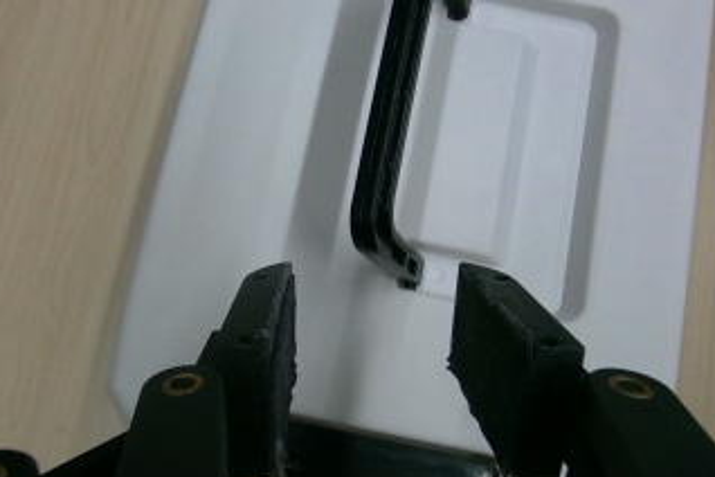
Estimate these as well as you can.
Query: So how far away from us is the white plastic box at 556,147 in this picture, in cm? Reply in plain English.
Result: I'd estimate 16.5 centimetres.
